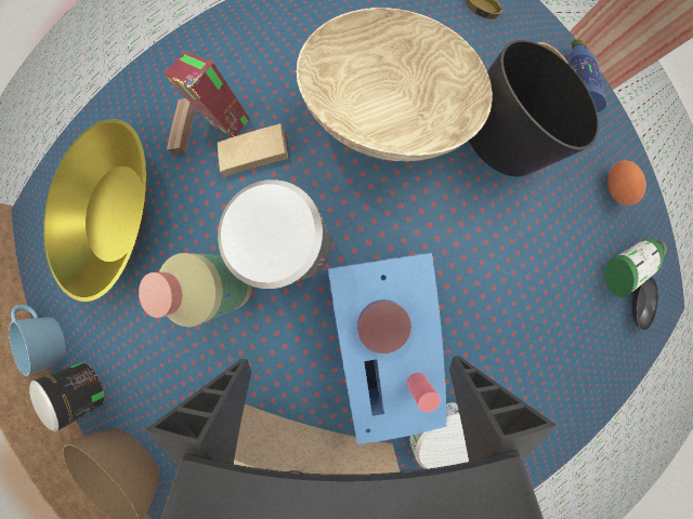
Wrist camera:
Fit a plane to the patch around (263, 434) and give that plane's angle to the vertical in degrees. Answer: 0°
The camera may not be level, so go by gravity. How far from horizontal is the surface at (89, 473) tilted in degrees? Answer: 82°
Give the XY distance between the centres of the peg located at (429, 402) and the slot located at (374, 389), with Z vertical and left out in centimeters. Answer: 4 cm
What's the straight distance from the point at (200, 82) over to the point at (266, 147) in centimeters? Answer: 10 cm
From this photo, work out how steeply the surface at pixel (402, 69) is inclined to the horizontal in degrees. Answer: 48°
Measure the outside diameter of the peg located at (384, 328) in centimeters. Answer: 4 cm
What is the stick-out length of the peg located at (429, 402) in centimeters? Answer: 4 cm
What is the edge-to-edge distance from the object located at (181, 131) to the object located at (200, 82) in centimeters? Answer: 3 cm
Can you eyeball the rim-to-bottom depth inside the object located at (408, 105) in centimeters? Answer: 8 cm
